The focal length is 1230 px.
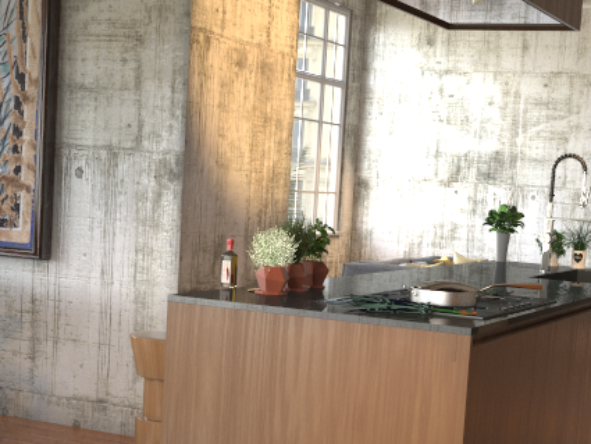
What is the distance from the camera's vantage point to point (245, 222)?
863cm

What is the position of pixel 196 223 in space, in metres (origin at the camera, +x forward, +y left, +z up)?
(8.04, 0.64, -0.01)

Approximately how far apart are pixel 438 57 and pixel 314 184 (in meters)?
2.74

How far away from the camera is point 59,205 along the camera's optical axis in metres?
8.29

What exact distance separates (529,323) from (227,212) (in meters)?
3.59

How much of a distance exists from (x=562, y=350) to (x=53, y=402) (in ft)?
13.3

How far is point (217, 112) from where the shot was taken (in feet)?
26.9

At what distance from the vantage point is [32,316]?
8.39 m

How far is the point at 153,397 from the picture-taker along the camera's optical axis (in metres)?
5.76

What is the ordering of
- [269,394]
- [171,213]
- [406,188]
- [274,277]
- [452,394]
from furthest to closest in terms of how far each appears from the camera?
1. [406,188]
2. [171,213]
3. [274,277]
4. [269,394]
5. [452,394]

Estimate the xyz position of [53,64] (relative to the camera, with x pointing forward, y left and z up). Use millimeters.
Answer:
(8211, 1573, 1016)

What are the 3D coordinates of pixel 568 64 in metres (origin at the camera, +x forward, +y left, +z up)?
(18.01, -3.96, 2.28)

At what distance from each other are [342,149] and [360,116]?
68 cm

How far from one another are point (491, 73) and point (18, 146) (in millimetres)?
11360

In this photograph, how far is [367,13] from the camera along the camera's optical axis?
1941cm

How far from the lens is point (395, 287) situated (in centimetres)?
583

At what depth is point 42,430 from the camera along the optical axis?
8.07 m

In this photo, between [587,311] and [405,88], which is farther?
[405,88]

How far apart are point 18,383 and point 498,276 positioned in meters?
3.46

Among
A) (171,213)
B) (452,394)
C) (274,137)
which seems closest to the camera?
(452,394)

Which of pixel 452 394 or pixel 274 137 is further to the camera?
pixel 274 137

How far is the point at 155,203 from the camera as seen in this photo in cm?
796

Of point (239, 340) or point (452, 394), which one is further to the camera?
point (239, 340)
